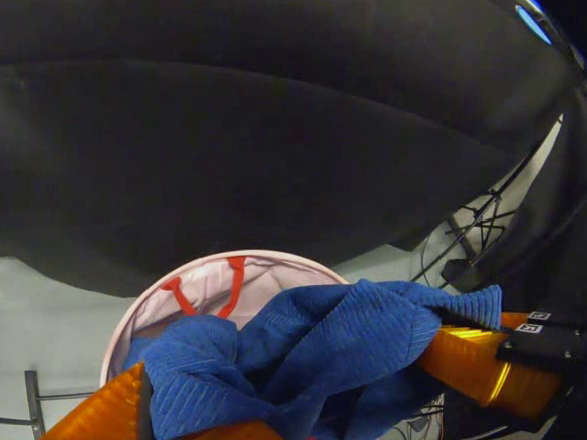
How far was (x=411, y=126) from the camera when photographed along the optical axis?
0.477 metres

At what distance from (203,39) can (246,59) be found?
0.207 ft

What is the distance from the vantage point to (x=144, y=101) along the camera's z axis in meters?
0.377

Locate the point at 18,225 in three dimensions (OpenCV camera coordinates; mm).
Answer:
(-523, 4, 452)

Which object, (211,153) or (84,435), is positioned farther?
(211,153)

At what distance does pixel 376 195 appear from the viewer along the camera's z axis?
58.6cm

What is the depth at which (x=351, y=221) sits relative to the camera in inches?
25.21

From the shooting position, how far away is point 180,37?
0.329m

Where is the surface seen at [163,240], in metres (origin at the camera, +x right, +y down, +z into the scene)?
(-0.259, 0.046, 0.601)

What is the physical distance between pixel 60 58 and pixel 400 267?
4.060 ft

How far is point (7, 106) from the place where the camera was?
29.2 cm

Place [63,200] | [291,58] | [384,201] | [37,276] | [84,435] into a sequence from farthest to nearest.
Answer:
[37,276] → [384,201] → [63,200] → [291,58] → [84,435]

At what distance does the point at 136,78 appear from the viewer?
34.9 centimetres

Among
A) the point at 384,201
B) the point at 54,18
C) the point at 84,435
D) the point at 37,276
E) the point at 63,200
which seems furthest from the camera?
the point at 37,276

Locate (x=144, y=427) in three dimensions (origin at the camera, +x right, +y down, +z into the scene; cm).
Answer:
(-4.2, 8.1, 7.9)

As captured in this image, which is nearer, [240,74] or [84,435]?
[84,435]

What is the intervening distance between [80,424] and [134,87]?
42.9cm

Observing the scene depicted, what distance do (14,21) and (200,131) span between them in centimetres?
32.5

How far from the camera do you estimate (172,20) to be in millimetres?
309

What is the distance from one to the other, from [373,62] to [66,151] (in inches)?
19.33

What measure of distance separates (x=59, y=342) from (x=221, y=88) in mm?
788

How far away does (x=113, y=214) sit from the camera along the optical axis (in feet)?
1.690
